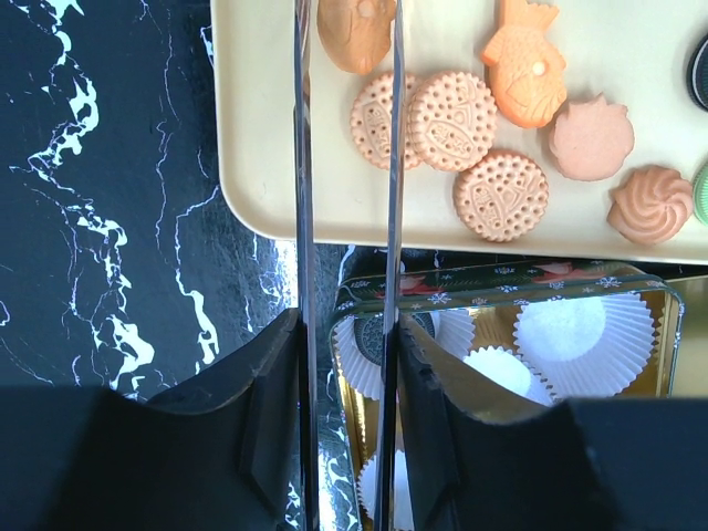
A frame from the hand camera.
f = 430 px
Is the list [the orange fish-shaped cookie seen at (x=527, y=66), the orange swirl] already sorted by image x from largest to smallest, with x growing rightward? -> No.
Which direction, right or left as seen in the image, should the orange swirl be nudged to get it closer to the round orange cookie seen at (x=500, y=196)? -> Left.
Scanning the gripper right-to-left across the camera view, does it line up with the orange fish-shaped cookie seen at (x=527, y=66) before or after crossing where it is now? -> Before.
